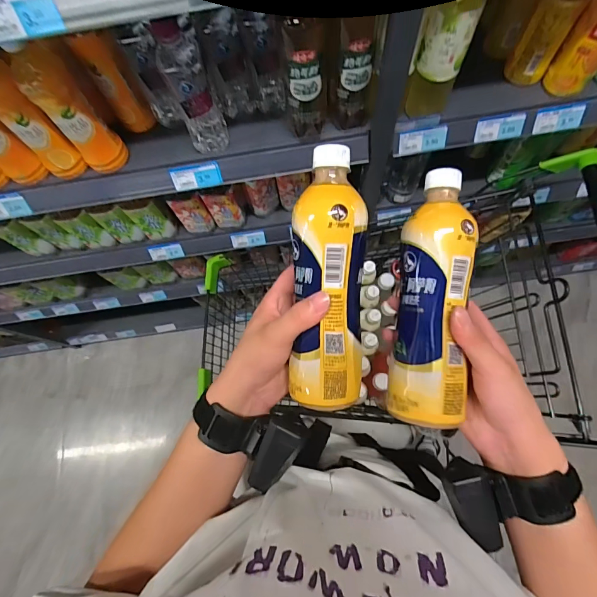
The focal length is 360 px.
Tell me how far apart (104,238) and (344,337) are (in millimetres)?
723

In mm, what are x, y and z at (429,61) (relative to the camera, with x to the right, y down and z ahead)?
(179, -325, 492)

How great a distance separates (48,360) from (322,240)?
1771 millimetres

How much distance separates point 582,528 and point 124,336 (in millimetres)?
1623

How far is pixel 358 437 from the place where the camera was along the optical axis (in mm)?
607

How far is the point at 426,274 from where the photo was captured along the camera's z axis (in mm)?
298

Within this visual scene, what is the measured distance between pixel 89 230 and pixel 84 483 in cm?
125.9

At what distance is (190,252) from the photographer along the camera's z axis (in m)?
0.89

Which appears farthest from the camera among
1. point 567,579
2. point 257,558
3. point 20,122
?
point 20,122

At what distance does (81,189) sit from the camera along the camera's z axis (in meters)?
0.66

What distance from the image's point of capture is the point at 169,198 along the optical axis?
2.338ft

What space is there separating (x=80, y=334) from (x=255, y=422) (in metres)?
1.53

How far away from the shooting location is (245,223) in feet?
2.73

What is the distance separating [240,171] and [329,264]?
41.3cm

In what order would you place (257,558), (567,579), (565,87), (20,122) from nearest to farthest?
(257,558) → (567,579) → (20,122) → (565,87)

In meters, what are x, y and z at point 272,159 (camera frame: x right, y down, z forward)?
(-0.044, -0.238, 0.616)

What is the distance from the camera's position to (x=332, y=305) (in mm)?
292

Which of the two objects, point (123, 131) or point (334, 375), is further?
point (123, 131)

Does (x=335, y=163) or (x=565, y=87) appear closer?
(x=335, y=163)

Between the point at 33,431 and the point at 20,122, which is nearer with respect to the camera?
the point at 20,122

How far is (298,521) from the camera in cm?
26.6

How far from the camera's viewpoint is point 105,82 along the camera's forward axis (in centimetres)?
54.0

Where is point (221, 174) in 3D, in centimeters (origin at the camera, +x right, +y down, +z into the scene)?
(-13.2, -21.4, 62.0)
